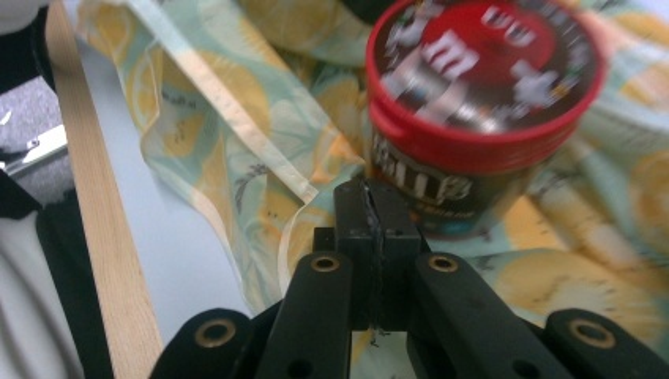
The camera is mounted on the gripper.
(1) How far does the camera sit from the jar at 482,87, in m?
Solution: 0.087 m.
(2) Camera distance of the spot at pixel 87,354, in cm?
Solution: 23.0 cm.
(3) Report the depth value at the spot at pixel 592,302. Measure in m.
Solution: 0.112 m.
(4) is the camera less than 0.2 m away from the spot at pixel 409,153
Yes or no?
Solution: Yes.
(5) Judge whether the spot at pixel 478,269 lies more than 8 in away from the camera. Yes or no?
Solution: No.
